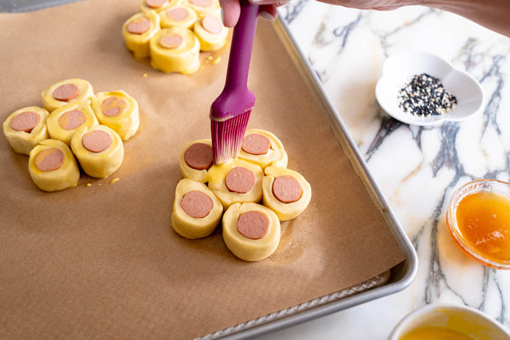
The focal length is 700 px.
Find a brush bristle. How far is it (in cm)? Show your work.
Location: (228, 137)
Endpoints: (215, 163), (247, 111)
Size in the image = sqrt((247 - 215)^2 + (163 - 111)^2) = 61 px
Physical size: about 4.6 cm
Depth = focal length * physical size / size in the image = 700 * 4.6 / 61 = 52.8 cm
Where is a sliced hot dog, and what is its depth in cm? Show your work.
Location: (253, 225)
Endpoints: (237, 224), (269, 225)
Size in the image = sqrt((269 - 237)^2 + (225 - 224)^2) = 32 px
Physical size: about 2.3 cm
Depth = focal length * physical size / size in the image = 700 * 2.3 / 32 = 50.3 cm
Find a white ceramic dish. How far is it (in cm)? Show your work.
Location: (436, 70)
Endpoints: (381, 77), (483, 98)
Size in the image = sqrt((483 - 381)^2 + (98 - 77)^2) = 104 px
Physical size: about 9.0 cm
Depth = focal length * physical size / size in the image = 700 * 9.0 / 104 = 60.6 cm
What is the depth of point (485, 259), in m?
0.494
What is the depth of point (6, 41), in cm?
62.7
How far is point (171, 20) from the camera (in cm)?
63.5
